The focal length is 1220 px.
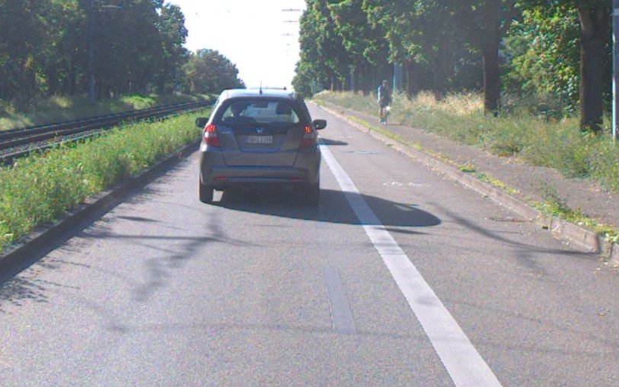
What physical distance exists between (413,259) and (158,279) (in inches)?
104

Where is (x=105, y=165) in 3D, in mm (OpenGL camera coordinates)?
(-2954, 381, -17637)

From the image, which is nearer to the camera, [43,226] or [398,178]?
[43,226]

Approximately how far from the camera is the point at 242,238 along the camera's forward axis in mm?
12850

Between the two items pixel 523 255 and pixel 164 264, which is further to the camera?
pixel 523 255

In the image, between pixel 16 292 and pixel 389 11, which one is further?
pixel 389 11

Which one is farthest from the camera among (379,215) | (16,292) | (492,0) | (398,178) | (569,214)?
(492,0)

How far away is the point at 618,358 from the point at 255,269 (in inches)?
155

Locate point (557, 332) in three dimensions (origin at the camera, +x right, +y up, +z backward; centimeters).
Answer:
(161, -86, -815)

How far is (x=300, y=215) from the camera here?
603 inches

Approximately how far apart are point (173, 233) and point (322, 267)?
291 cm

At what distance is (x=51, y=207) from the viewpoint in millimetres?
12907

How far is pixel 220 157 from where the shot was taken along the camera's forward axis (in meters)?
15.8

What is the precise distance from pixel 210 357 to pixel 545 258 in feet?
17.7

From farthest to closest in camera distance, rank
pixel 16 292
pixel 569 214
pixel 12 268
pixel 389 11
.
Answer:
1. pixel 389 11
2. pixel 569 214
3. pixel 12 268
4. pixel 16 292

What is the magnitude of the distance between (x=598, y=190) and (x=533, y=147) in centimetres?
671

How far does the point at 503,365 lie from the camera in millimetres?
7196

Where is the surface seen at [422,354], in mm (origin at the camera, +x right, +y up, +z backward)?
(666, -904, -7390)

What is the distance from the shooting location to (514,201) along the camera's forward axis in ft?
56.8

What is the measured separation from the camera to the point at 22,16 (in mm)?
64411

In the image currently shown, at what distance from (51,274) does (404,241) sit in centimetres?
411

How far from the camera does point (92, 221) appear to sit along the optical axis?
14.2 meters

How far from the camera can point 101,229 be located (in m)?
13.4
